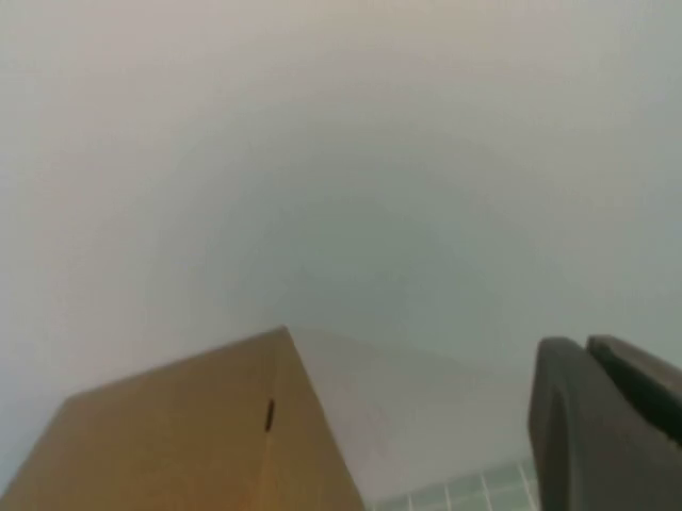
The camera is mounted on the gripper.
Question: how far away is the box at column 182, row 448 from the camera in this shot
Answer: Around 53 cm

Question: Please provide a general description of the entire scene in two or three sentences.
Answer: The view is dominated by a plain, pale wall with soft, uneven lighting. A brown, box-like object with a short dark mark stands at the lower left, and a dark, blurred object intrudes at the lower right. Between them, along the bottom edge, is a small area of pale greenish tiles with light lines between them.

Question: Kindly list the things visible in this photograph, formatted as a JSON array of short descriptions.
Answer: ["pale wall", "brown box-like object", "pale greenish tiled surface", "dark blurred object at the lower right edge"]

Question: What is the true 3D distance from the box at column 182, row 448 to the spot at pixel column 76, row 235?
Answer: Around 21 cm

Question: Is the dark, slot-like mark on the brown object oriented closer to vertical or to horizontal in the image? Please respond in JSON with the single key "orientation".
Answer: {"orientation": "vertical"}

